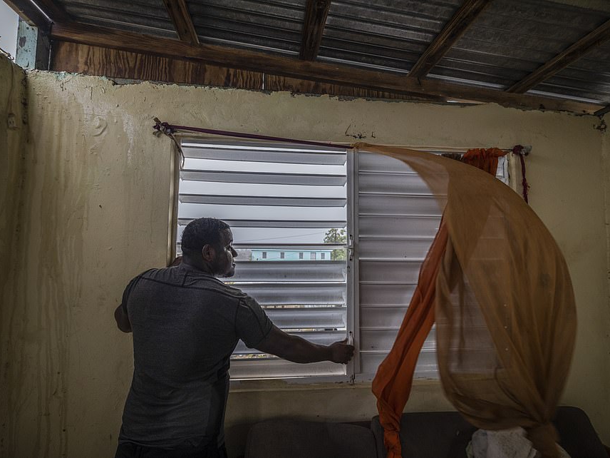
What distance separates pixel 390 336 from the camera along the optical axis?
1852 millimetres

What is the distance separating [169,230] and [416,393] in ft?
5.37

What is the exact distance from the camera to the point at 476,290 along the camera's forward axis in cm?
123

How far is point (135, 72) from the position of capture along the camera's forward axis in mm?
1950

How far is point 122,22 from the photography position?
180cm

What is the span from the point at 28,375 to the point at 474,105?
2.89 m

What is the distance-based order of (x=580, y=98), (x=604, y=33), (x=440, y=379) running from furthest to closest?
1. (x=580, y=98)
2. (x=604, y=33)
3. (x=440, y=379)

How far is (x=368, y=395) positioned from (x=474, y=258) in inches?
39.9

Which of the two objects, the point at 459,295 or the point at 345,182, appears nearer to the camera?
the point at 459,295

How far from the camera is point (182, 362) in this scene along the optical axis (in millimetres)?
1199

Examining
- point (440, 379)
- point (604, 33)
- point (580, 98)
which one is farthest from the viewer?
point (580, 98)

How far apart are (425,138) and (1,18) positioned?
2.43 metres

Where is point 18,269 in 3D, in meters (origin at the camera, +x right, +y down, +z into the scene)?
(-1.45, 0.20, 1.62)

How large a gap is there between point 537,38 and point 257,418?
8.01 feet

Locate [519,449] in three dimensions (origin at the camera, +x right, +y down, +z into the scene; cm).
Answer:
(85, 88, 135)

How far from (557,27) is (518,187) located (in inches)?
32.7

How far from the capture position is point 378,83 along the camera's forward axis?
2.06 metres

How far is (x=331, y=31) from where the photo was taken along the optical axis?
5.69 feet

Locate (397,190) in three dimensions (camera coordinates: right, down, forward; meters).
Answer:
(0.54, -0.23, 1.96)

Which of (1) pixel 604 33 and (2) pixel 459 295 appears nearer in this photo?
(2) pixel 459 295

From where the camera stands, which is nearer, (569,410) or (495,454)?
(495,454)

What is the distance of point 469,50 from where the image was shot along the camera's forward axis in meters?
1.84

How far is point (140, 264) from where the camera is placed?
1697 mm
